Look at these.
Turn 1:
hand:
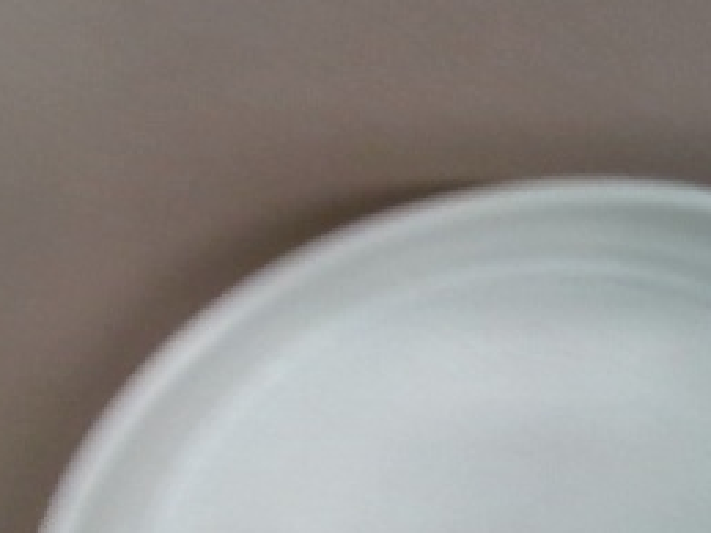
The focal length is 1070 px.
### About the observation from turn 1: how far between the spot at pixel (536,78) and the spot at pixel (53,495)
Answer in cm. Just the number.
11.9

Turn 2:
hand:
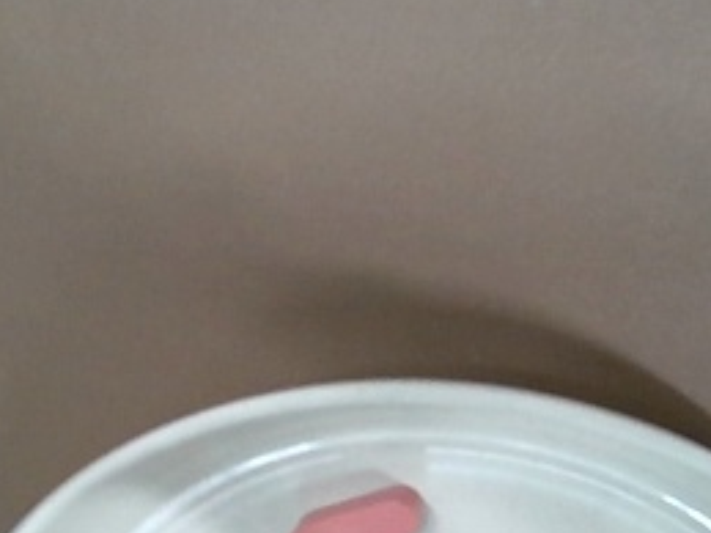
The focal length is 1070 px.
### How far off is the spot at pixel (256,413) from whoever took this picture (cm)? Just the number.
16.5

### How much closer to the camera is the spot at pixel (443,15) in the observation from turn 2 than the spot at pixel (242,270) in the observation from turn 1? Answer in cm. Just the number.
2.7

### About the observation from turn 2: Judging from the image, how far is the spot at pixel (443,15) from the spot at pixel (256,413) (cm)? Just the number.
6.7

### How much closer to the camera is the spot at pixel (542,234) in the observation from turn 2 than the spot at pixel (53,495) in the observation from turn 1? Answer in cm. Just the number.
2.9

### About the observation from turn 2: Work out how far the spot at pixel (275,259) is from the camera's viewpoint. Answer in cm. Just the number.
18.3

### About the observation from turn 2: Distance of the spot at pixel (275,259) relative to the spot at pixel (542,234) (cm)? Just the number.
4.5

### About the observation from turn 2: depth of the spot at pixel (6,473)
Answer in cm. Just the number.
20.6

